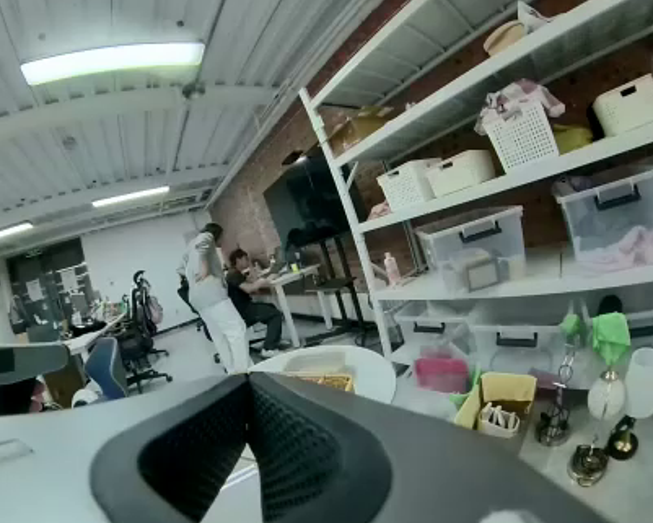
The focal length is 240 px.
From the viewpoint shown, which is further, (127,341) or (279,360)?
(127,341)

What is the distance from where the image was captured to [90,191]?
2.44 m

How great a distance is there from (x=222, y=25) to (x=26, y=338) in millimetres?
3140

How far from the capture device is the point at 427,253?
138.1 cm

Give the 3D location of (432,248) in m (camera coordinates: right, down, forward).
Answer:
(0.468, -0.054, 1.114)

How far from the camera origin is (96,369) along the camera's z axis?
1013mm

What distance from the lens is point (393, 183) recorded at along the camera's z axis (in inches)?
53.08

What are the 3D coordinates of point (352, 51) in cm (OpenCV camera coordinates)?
(32.5, -169.4, 171.3)

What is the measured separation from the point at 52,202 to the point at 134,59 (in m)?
3.01

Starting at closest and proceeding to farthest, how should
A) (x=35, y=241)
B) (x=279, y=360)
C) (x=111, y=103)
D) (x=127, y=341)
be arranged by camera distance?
(x=279, y=360)
(x=111, y=103)
(x=127, y=341)
(x=35, y=241)

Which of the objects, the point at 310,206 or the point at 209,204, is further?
the point at 209,204

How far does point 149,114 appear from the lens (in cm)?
187.7

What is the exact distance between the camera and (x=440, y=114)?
3.882 feet

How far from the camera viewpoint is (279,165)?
2.84 meters

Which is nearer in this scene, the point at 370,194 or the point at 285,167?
the point at 370,194

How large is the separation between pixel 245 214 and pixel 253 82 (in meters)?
2.06

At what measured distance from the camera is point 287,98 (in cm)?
225.4

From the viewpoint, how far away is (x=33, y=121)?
0.88m

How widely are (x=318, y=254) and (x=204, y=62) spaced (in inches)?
88.79

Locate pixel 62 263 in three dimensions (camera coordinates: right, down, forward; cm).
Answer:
(-497.2, 8.4, 298.5)

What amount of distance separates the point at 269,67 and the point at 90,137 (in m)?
2.11

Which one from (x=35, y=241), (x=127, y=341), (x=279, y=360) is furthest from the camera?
(x=35, y=241)

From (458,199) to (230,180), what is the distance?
361.5 cm
